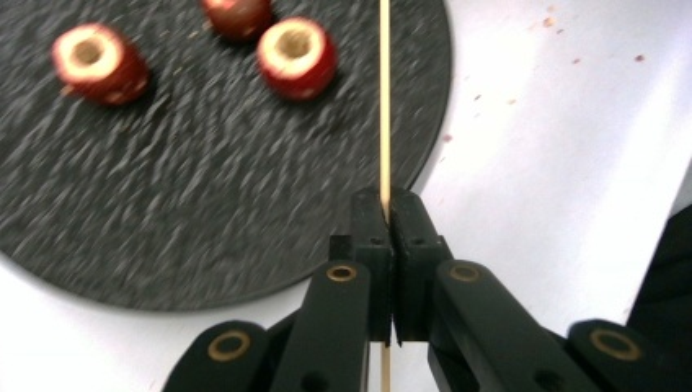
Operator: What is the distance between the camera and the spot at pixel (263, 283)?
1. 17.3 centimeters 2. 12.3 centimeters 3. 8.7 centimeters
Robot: 2
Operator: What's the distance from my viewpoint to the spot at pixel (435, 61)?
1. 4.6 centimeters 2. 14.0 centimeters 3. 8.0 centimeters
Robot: 2
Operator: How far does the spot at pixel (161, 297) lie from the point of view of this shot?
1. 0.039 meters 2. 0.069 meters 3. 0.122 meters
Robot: 3
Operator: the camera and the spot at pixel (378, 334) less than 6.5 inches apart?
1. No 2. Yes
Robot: 2
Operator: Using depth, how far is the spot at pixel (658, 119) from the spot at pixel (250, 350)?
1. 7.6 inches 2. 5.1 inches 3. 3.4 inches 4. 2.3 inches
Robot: 1
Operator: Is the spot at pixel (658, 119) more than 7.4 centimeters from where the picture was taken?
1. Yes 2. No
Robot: 1
